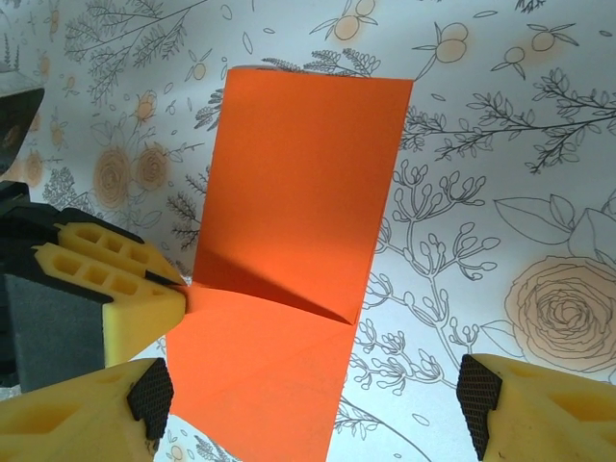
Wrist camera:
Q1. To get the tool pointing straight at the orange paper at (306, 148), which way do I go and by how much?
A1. You point straight at the orange paper after moving 0.002 meters left and 0.032 meters up.

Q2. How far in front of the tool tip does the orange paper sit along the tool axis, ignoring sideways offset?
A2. Along where the gripper points, the separation between its tips and the orange paper is 0.105 meters.

